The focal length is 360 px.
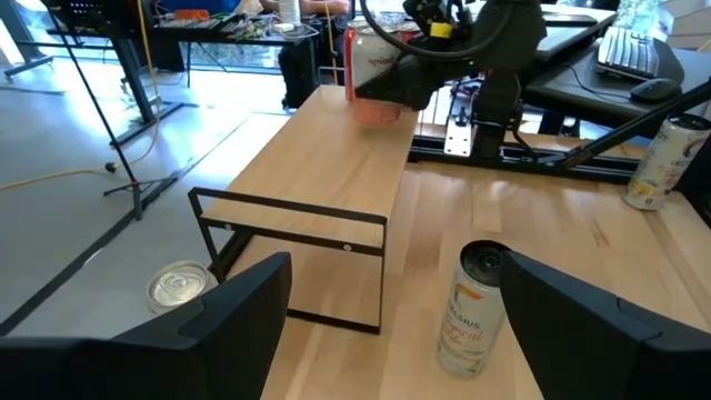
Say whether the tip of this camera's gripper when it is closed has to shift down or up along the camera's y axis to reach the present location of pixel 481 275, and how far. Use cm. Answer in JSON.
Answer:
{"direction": "down", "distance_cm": 4.1}

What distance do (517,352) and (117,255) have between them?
185.6 centimetres

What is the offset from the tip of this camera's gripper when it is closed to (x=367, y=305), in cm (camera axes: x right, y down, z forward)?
(0.1, 11.1, 35.5)

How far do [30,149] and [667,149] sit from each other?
11.232 feet

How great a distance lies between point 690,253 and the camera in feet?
1.736

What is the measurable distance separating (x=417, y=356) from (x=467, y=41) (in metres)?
0.358

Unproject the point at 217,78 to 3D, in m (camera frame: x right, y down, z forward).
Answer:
(-1.415, -1.255, 3.576)

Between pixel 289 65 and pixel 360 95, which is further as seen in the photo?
pixel 289 65

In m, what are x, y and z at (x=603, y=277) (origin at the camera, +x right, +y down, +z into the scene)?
(0.341, 0.102, 0.496)

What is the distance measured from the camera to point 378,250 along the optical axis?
0.345m

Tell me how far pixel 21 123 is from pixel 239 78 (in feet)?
5.817

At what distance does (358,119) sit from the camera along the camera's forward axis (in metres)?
0.559

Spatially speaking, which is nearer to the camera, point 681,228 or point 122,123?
point 681,228

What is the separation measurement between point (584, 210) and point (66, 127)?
350.8cm

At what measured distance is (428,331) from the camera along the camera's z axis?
433 mm

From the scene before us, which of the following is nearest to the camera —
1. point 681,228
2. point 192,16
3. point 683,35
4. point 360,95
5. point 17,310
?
point 360,95

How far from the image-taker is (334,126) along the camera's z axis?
21.47 inches

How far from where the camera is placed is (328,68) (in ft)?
7.416

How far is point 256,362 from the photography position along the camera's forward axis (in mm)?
80

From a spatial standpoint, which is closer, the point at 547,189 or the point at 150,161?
the point at 547,189

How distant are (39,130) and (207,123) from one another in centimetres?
127.3

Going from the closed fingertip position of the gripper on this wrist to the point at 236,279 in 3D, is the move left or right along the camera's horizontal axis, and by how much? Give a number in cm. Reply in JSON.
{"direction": "left", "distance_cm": 3.9}

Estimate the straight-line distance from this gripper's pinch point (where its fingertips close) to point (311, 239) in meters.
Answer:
0.256

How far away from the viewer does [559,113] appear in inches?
34.66

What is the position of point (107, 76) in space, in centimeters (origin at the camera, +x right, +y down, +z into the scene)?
(-252.9, -128.4, 357.4)

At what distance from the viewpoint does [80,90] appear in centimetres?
334.4

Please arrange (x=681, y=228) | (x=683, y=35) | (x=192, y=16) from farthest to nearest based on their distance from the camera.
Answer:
1. (x=683, y=35)
2. (x=192, y=16)
3. (x=681, y=228)
